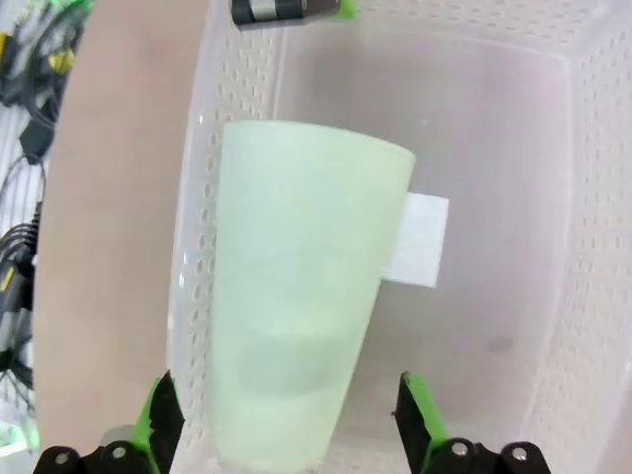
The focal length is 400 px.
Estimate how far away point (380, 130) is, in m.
0.221
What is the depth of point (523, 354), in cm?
20.5
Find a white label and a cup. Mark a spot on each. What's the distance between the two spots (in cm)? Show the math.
White label: at (422, 241), depth ≈ 21.8 cm
Cup: at (299, 293), depth ≈ 14.1 cm
Gap across the image ≈ 7.4 cm
Depth gap = 21.8 - 14.1 = 7.7 cm
Total distance = sqrt(gap across the image^2 + depth gap^2) = sqrt(7.4^2 + 7.7^2) = 10.7 cm
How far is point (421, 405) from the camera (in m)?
0.109
